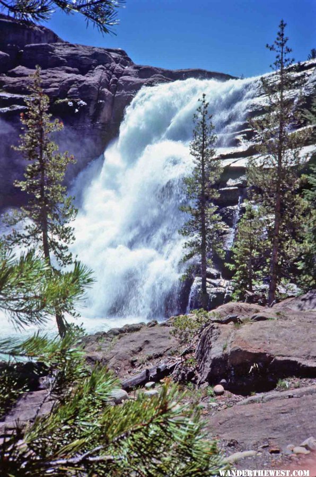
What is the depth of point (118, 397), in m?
6.496
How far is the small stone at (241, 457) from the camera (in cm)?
387.1
